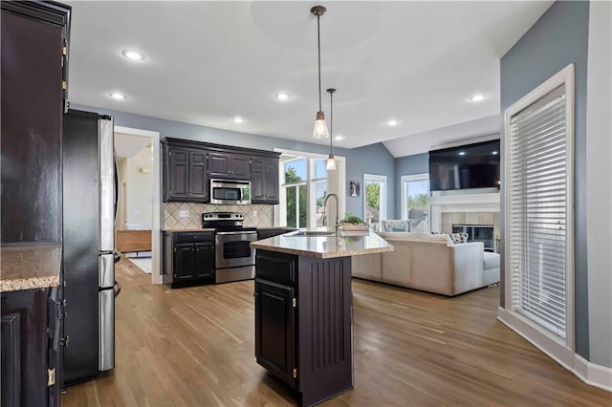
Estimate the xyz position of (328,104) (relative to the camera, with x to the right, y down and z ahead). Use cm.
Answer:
(32, -139, 473)

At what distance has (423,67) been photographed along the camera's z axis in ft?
11.6

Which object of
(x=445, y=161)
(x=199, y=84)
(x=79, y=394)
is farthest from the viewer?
(x=445, y=161)

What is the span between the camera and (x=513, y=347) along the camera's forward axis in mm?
2729

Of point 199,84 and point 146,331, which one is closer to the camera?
point 146,331

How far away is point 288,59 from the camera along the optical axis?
334 centimetres

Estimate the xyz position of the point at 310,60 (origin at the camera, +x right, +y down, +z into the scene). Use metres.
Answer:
(0.04, -1.42, 3.35)

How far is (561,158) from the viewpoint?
255 centimetres

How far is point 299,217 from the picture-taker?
30.8 feet

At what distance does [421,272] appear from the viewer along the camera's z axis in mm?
4469

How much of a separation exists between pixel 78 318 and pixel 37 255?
136 cm

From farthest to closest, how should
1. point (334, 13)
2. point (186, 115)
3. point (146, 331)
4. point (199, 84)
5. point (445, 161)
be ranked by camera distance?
point (445, 161) → point (186, 115) → point (199, 84) → point (146, 331) → point (334, 13)

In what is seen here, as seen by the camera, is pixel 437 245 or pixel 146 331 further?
pixel 437 245

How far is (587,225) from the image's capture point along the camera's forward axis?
7.20 feet

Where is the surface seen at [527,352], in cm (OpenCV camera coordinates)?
(173, 116, 263)

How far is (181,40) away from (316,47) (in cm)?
119

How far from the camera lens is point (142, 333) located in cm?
309

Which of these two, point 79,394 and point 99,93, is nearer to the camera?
point 79,394

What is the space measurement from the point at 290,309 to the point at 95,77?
3487 mm

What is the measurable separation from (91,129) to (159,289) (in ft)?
10.6

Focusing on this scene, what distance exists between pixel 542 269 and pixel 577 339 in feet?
2.12

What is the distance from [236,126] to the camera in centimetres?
587

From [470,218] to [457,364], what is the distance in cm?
588
